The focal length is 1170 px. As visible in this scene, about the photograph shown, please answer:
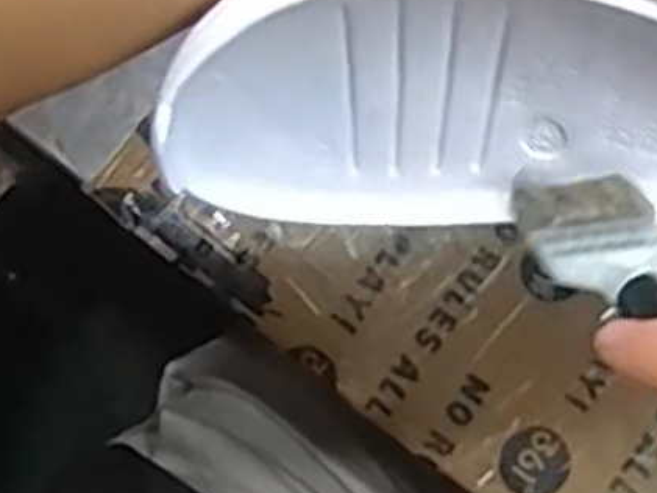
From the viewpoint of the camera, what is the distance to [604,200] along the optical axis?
0.341 m

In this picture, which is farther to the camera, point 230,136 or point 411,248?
point 411,248

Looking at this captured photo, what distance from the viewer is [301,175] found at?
0.366 metres

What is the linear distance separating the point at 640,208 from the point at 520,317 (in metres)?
0.237

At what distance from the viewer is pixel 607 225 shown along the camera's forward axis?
33.7cm

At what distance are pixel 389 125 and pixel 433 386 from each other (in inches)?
9.34

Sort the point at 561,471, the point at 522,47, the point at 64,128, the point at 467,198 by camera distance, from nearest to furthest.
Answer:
the point at 522,47, the point at 467,198, the point at 561,471, the point at 64,128

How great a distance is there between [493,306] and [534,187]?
22.9cm

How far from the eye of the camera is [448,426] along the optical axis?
564 millimetres

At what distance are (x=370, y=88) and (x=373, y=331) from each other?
247mm

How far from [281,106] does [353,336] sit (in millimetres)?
247

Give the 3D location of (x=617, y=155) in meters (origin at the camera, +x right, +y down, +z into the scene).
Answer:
(0.087, -0.028, 0.346)

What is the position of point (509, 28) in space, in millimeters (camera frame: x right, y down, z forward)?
(52, -62, 329)

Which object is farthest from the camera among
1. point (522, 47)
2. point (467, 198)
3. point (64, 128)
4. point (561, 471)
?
point (64, 128)

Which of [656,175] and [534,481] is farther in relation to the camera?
[534,481]

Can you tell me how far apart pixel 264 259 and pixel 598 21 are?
301 mm

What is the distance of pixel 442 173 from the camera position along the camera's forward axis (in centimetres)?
36.8

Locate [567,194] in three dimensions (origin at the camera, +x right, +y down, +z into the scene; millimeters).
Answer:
(72, -16, 347)

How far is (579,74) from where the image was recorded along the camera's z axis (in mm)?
334

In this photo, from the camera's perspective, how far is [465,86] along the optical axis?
1.139 feet

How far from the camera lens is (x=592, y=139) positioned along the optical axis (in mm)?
346

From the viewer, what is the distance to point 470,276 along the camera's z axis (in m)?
0.579
